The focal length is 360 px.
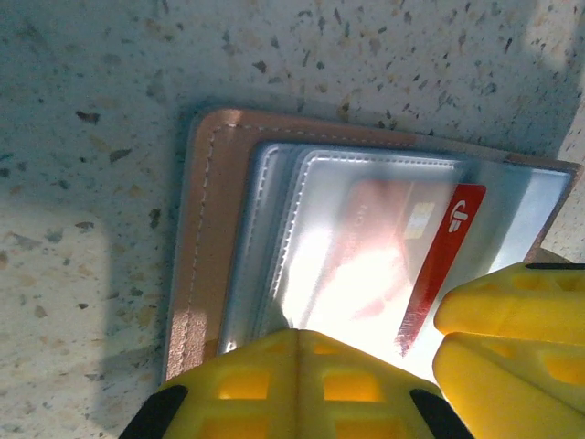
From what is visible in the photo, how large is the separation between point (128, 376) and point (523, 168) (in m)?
0.139

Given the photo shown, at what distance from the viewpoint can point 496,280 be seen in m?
0.122

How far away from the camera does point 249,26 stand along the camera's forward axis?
0.205ft

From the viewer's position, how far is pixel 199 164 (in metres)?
0.067

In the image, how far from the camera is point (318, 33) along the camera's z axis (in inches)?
2.74

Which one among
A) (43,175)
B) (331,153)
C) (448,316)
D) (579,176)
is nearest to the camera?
(43,175)

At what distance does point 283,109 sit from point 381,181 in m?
0.033

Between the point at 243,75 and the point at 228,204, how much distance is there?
2.6 centimetres

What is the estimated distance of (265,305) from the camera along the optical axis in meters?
0.091

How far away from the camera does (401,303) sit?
0.414 feet

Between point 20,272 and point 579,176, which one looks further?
point 579,176

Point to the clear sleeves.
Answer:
(274,238)

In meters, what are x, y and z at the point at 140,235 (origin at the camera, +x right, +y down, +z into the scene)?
(-0.030, 0.003, 0.071)

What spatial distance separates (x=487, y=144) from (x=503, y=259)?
63 mm

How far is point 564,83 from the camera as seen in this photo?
123 millimetres

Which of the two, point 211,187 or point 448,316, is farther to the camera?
point 448,316

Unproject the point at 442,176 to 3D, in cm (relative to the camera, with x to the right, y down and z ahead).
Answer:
(4.4, -1.2, 10.3)

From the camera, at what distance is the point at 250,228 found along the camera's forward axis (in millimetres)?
78
